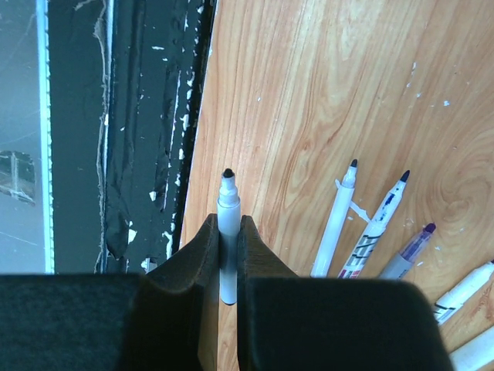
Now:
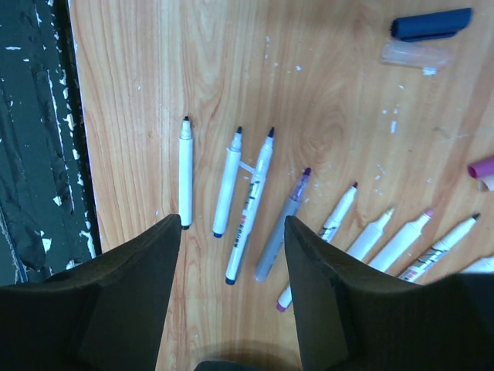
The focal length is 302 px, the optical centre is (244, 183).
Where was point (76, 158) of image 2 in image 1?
[181, 158]
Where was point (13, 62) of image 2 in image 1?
[154, 60]
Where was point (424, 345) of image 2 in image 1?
on the gripper
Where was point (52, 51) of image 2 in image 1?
[188, 54]
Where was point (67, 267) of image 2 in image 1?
[142, 264]
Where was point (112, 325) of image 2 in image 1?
on the gripper
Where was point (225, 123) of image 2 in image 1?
[341, 151]
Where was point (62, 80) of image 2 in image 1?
[189, 81]
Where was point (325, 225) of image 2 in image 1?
[439, 301]
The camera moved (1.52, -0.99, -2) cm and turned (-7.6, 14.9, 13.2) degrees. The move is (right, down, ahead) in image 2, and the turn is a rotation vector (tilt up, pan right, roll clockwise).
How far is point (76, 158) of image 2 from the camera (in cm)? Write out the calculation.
Match in image 1: (181, 158)
Lens distortion: small
With the camera's turn undone = (181, 158) rotated by (7.6, -14.9, -13.2) degrees = (81, 139)
Shift in y = 139 − 158 = -19 px
Pixels from centre = 139 − 183 = -44 px
Depth = (focal length × move down − pixels from centre × move ahead) / shift = (302 × (-0.99) − (-44) × (-2)) / (-19) = (-298.98 − 88) / (-19) = -386.98 / (-19) = 20.4 cm
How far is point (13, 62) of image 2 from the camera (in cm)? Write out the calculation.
Match in image 1: (154, 60)
Lens distortion: small
With the camera's turn undone = (154, 60) rotated by (7.6, -14.9, -13.2) degrees = (11, 28)
Shift in y = 28 − 62 = -34 px
Pixels from centre = 28 − 183 = -155 px
Depth = (focal length × move down − pixels from centre × move ahead) / shift = (302 × (-0.99) − (-155) × (-2)) / (-34) = (-298.98 − 310) / (-34) = -608.98 / (-34) = 17.9 cm
